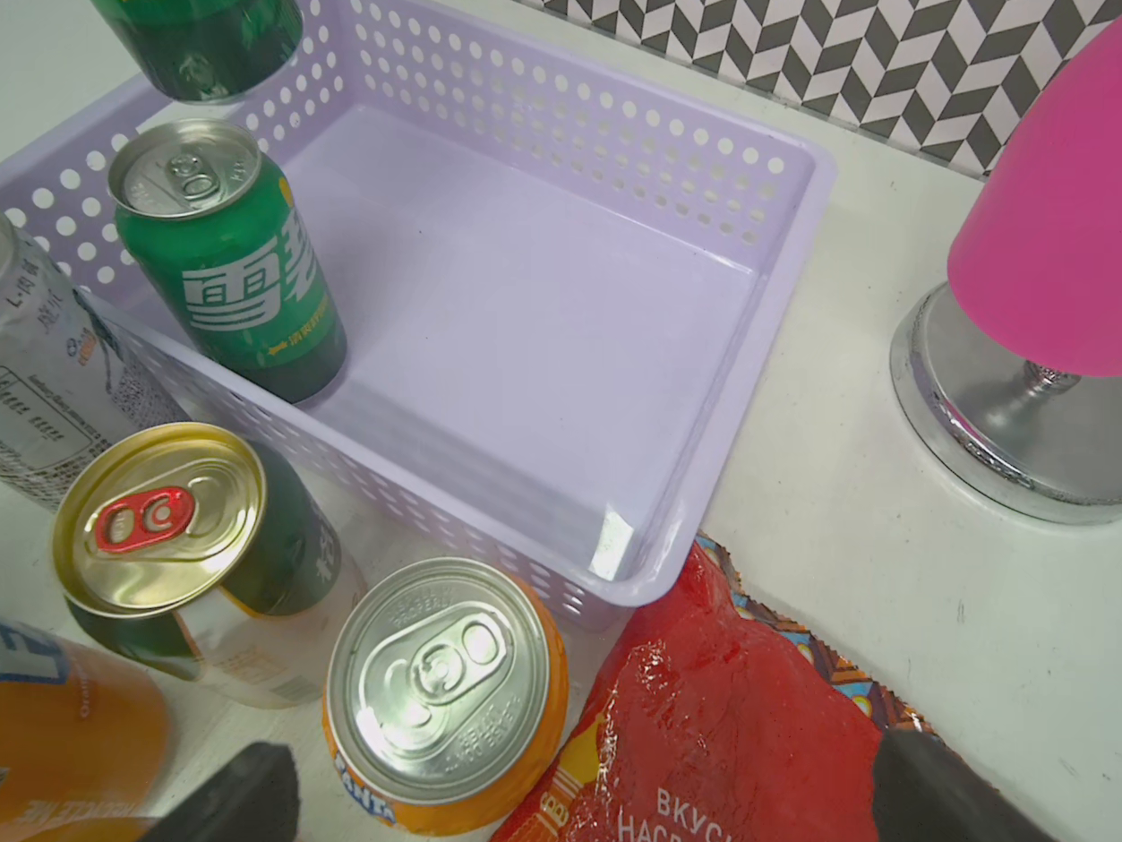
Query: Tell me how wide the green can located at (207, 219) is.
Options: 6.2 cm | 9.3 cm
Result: 6.2 cm
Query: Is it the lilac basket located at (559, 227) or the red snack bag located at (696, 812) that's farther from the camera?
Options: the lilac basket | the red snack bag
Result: the lilac basket
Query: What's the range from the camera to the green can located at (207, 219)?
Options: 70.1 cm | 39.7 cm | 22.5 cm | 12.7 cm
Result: 22.5 cm
